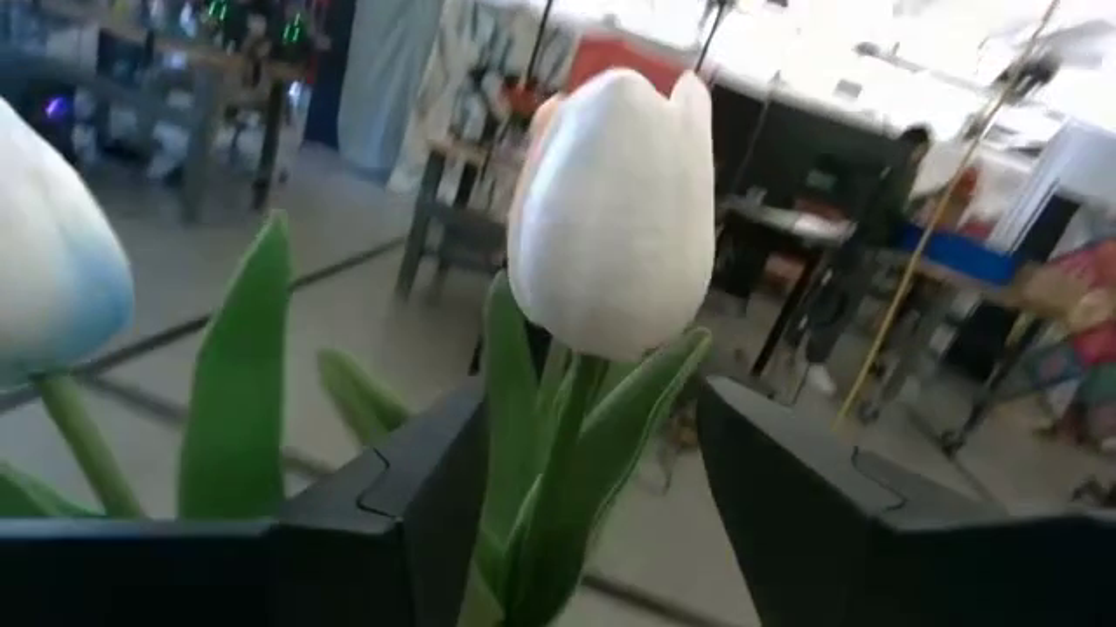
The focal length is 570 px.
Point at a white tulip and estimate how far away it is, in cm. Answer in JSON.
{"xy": [611, 218], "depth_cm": 10.7}
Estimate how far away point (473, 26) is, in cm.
465.4
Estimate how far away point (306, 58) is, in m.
3.285
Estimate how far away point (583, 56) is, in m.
4.559
